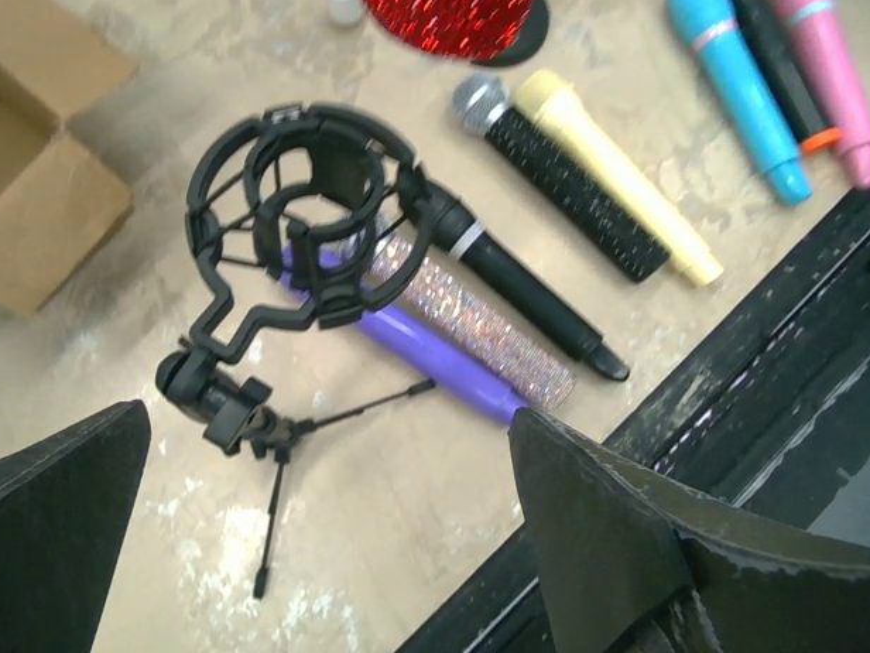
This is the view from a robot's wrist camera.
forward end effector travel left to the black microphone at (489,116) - 39.6 centimeters.
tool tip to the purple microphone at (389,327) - 33.9 centimeters.
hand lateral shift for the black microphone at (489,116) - Right 12.0 centimeters.
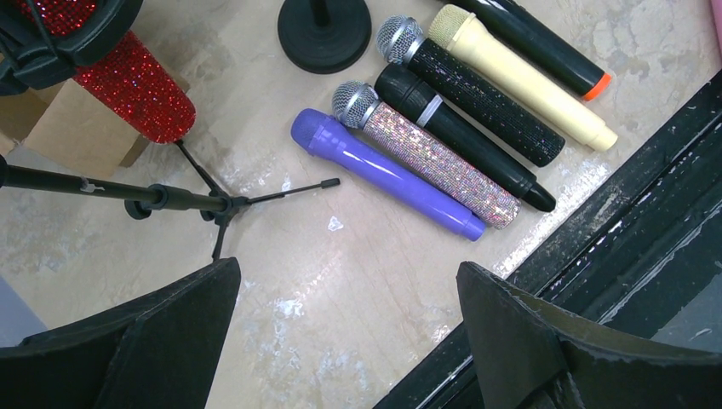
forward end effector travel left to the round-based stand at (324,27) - 34.9 centimeters.
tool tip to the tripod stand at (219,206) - 26.5 centimeters.
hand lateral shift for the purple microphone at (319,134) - Left 4.1 centimeters.
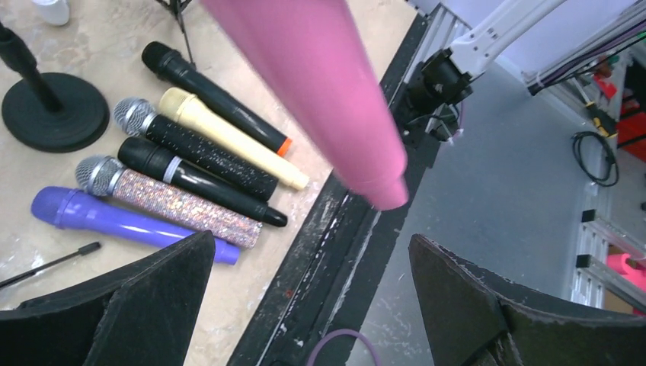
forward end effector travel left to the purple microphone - 14.2 centimeters.
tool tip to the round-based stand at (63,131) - 42.6 centimeters.
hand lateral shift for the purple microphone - Left 28.4 centimeters.
